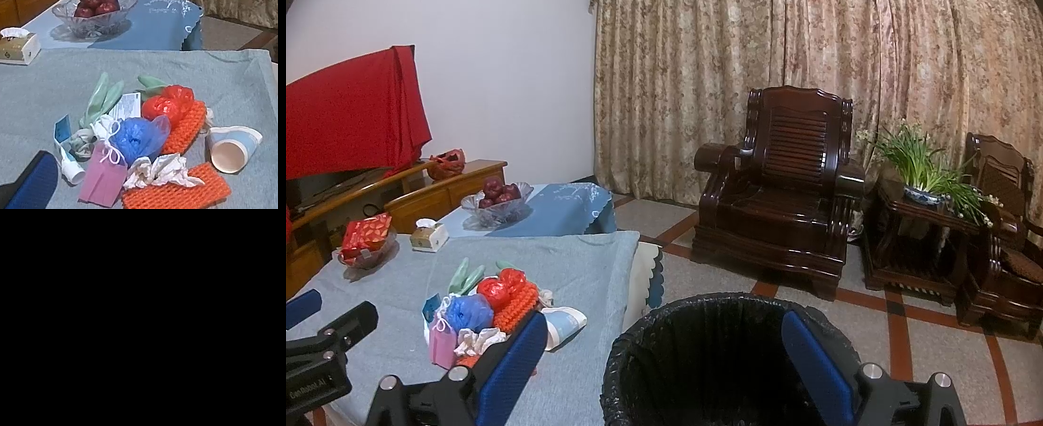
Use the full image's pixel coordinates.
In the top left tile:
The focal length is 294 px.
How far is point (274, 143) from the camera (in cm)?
43.6
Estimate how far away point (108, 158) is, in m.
0.34
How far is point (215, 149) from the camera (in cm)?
39.9
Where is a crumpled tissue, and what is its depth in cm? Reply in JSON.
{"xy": [162, 171], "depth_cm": 37.0}
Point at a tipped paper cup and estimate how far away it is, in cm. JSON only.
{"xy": [231, 147], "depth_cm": 39.1}
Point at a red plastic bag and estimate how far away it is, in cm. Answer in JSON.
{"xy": [167, 102], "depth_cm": 42.0}
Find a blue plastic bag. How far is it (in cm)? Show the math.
Pixel: (136, 138)
Opposite edges: (134, 117), (146, 157)
Span in pixels = √((146 - 134)² + (157 - 117)²) = 42 px
Actual span ≈ 5.5 cm
Depth = focal length · actual span / span in pixels = 294 · 5.5 / 42 = 38.5 cm
